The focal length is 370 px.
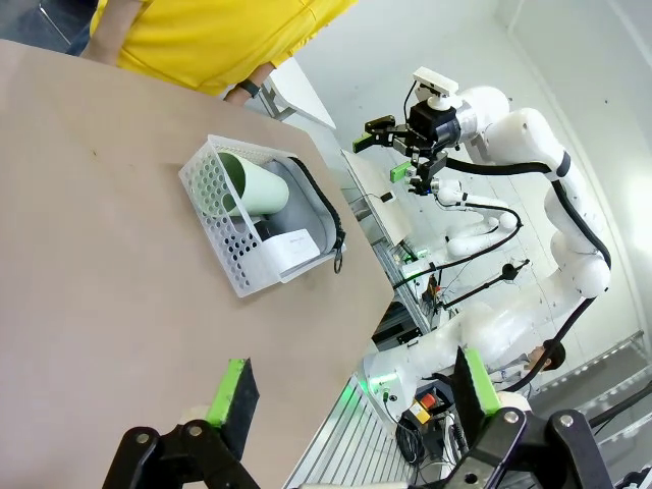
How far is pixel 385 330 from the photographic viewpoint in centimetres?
241.3

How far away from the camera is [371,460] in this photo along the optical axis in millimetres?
798

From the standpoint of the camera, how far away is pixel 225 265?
46.6cm

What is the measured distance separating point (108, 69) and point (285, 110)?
0.934 m

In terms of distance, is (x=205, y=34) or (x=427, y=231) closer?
(x=205, y=34)

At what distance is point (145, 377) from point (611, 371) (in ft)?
12.783

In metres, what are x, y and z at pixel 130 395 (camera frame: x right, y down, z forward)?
(-0.166, 0.124, 0.268)

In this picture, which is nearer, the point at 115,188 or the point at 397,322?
the point at 115,188

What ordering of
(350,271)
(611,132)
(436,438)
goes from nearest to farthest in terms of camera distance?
(350,271) < (436,438) < (611,132)

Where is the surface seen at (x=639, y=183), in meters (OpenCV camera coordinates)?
(2.381, -0.503, 2.058)

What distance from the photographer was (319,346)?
586mm

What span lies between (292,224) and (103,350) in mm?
399

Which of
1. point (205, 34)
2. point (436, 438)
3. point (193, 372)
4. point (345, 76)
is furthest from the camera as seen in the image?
point (345, 76)

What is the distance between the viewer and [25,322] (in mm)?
211

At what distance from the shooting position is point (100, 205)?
330mm

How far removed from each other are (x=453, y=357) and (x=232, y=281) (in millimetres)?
678

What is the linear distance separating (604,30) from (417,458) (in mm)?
2483

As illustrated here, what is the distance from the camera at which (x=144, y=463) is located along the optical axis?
0.249 ft

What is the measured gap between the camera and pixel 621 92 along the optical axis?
1.707 metres

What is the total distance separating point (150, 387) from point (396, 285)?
1937 mm

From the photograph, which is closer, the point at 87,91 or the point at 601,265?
the point at 87,91

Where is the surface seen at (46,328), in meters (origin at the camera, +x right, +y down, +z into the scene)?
(-0.219, 0.061, 0.227)

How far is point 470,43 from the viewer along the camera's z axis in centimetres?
295.7
